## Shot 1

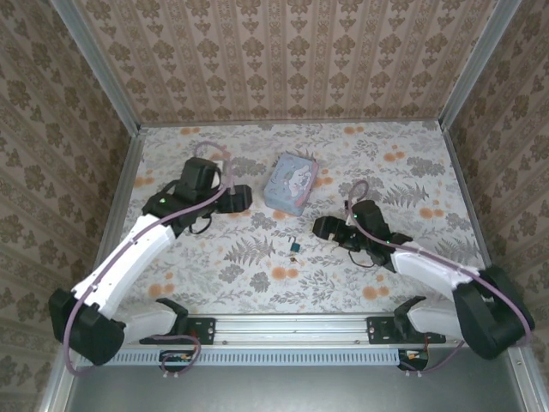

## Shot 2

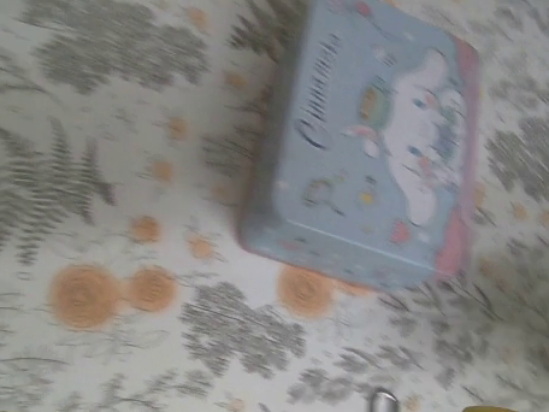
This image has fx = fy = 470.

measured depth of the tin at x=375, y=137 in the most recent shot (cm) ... 28
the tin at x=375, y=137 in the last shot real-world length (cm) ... 18
